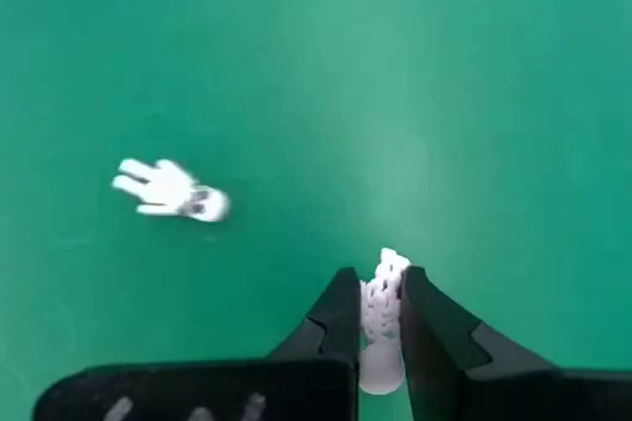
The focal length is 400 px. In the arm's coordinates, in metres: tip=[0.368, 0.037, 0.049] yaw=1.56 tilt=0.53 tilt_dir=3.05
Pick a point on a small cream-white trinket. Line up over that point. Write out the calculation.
Small cream-white trinket: at (381, 327)
Spot straight below the gripper: (388, 285)
Gap right in the image: about -0.003 m
Gap up in the image: about -0.010 m
Image right, in the arm's axes = (cos(yaw), sin(yaw)) = (cos(1.56), sin(1.56)) = (0.011, 1.000)
Image up, in the arm's axes = (-sin(yaw), cos(yaw)) = (-1.000, 0.011)
Move = gap right * image right + gap up * image up = -0.003 * (0.011, 1.000) + (-0.010) * (-1.000, 0.011) = (0.010, -0.003) m
New position = tip + move = (0.368, 0.037) + (0.010, -0.003) = (0.378, 0.034) m
Length of the move = sqrt(0.010^2 + (-0.003)^2) = 0.010 m
Already lined up (within 0.02 m)? 0.010 < 0.02, so yes
